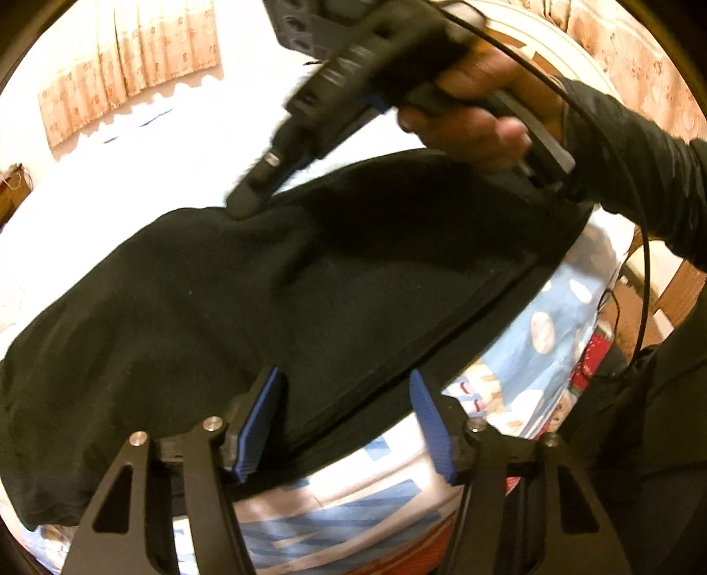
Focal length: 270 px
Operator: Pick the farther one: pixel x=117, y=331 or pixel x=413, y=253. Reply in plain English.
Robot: Comparing pixel x=413, y=253 and pixel x=117, y=331, the more distant object is pixel x=413, y=253.
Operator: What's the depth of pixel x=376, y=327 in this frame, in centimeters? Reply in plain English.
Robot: The photo places pixel x=376, y=327 at a depth of 13.7 cm.
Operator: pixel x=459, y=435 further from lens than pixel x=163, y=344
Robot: no
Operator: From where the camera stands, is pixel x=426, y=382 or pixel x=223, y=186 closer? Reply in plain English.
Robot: Between pixel x=223, y=186 and pixel x=426, y=382, the nearer to the camera turns out to be pixel x=426, y=382.
